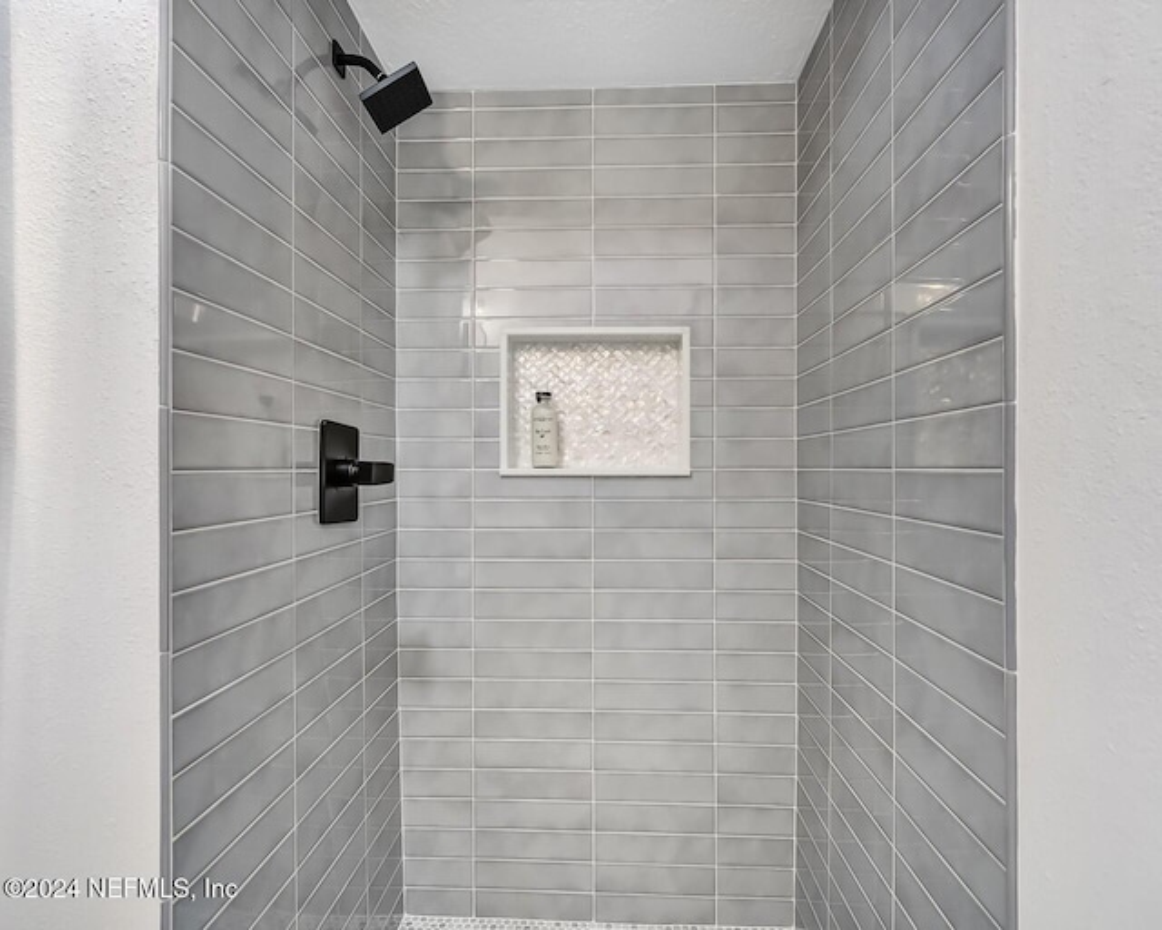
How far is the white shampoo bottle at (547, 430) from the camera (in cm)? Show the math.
Edges: (544, 390), (546, 469)
Physical size ≈ 21.1 cm
Size in the image = √((546 − 544)² + (469 − 390)²) = 79 px
Focal length ≈ 680 px
Depth = focal length × physical size ÷ size in the image = 680 × 21.1 ÷ 79 = 181.6 cm
